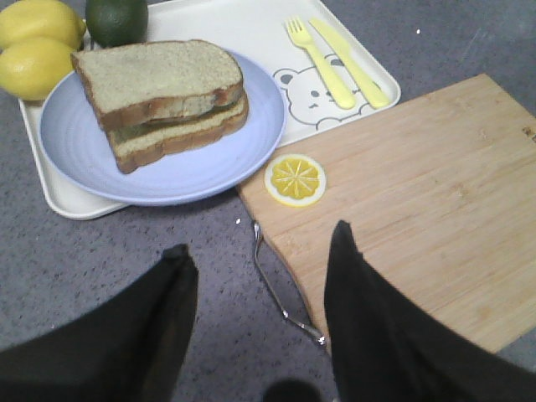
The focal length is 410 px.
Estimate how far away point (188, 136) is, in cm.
37.2
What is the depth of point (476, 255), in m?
0.348
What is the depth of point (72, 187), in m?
0.374
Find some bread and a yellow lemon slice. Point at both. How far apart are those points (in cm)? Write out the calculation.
Bread: pixel (166, 79), depth ≈ 36.1 cm
Yellow lemon slice: pixel (295, 177), depth ≈ 37.5 cm
Difference across the image ≈ 14.3 cm
Depth difference = 37.5 - 36.1 = 1.4 cm
Total distance = sqrt(difference across the image^2 + depth difference^2) = sqrt(14.3^2 + 1.4^2) = 14.4 cm
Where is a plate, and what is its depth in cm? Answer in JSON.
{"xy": [188, 176], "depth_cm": 36.8}
